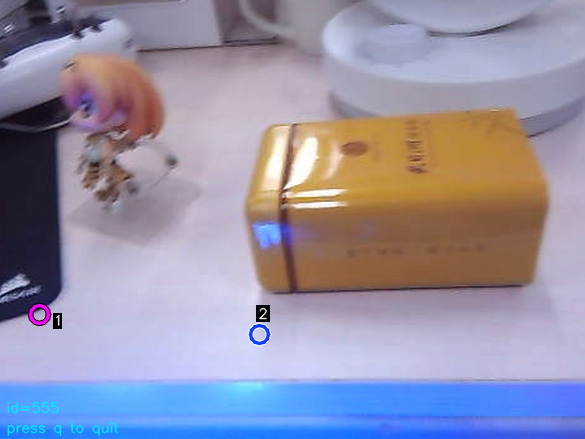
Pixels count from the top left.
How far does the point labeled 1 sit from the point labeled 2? 12.1 cm.
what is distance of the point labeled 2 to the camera 27.4 cm.
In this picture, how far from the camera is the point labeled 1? 30.3 cm.
